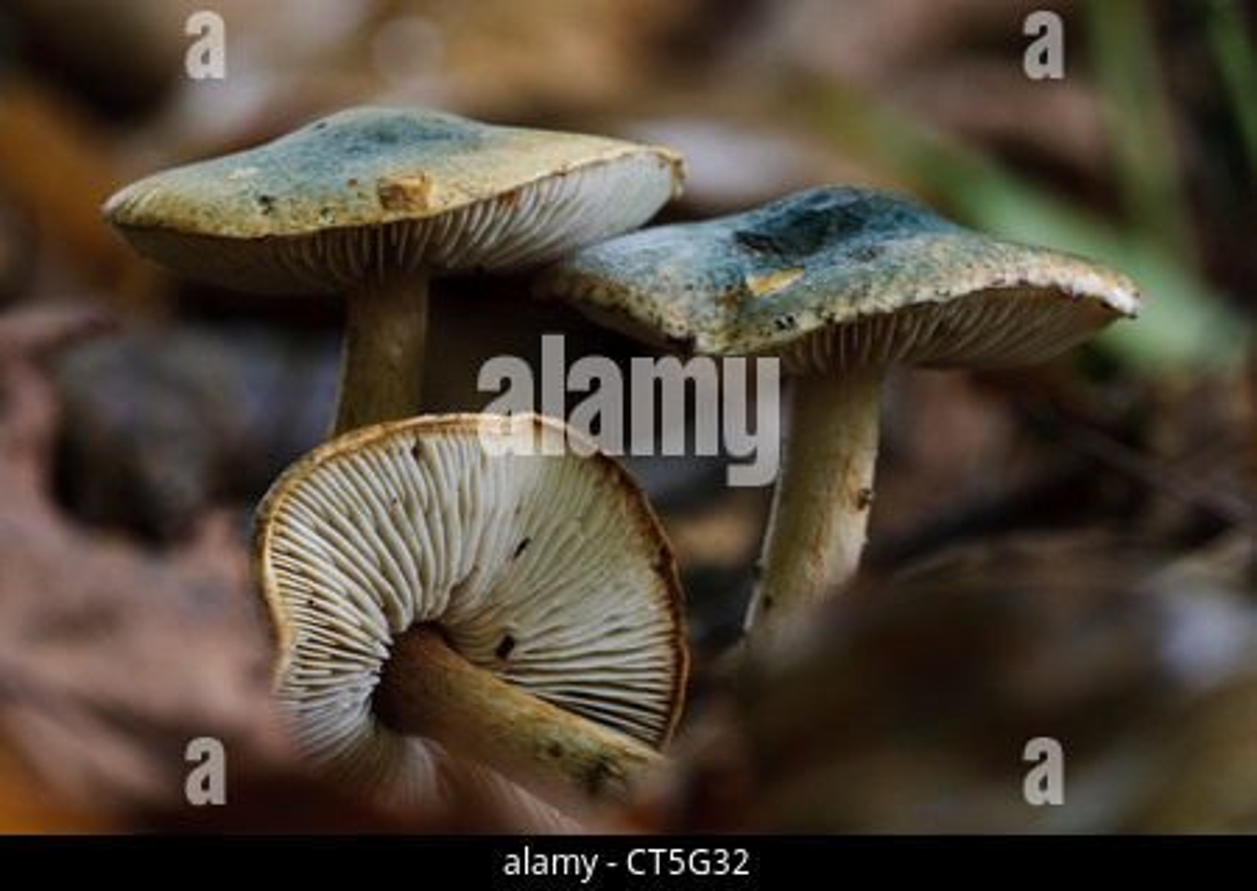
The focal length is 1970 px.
Give the depth of the mushroom stem located at 501,722 relative to the camera. Reply in plain English.
Answer: From the viewpoint of this photo, the mushroom stem located at 501,722 is 16.5 cm away.
i need the depth for the yellowish mushroom cap located at 389,202
Reply in plain English.
Answer: The camera sees the yellowish mushroom cap located at 389,202 at a depth of 15.8 cm.
Depth of point 400,451 from the viewer? Reply in plain English.
Answer: Point 400,451 has a depth from the camera of 15.7 cm.
Estimate, in the real 3D scene, the distance from the mushroom stem located at 501,722 to the yellowish mushroom cap located at 389,202. Reply in plain English.
Answer: From the mushroom stem located at 501,722 to the yellowish mushroom cap located at 389,202 it is 4.4 cm.
